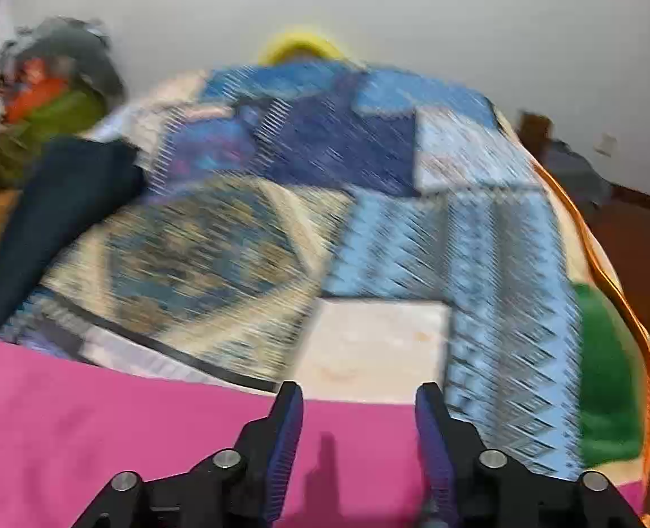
Which is the closer of the two, pixel x=395, y=189 or pixel x=466, y=95?
pixel x=395, y=189
How far off is pixel x=526, y=423 from whoever took this picture? Answer in mm. A rough figure will do. Spell it out.
one hundred fifty-seven millimetres
How far is pixel x=152, y=48 from me, looking through this camera? Answer in mm. A rough figure will do. Spell it out.
one thousand one hundred sixty-four millimetres
In terms of depth, which comes first from the camera: pixel x=602, y=116 or pixel x=379, y=110?
pixel x=379, y=110
From where this photo was taken, how far away is pixel x=313, y=264? Answer in mm. A rough figure will do. Spell it out.
two hundred seventy-two millimetres
Pixel x=379, y=110 and pixel x=602, y=116: distance? Answer in mm. A rough figure will do. Spell it out.
one thousand two hundred seventy-four millimetres
